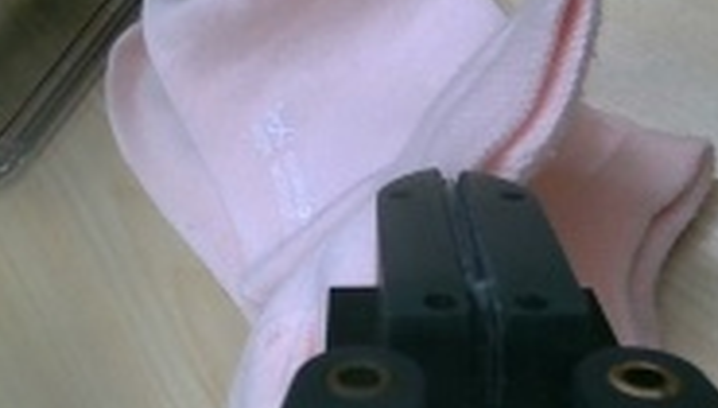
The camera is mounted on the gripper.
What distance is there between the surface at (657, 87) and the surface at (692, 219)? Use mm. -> 31 millimetres
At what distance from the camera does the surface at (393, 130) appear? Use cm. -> 18.7 centimetres
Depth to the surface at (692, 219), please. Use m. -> 0.148 metres
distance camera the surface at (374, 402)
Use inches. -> 2.6 inches
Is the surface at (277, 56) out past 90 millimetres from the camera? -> Yes
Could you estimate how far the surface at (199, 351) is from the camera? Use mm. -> 205 millimetres
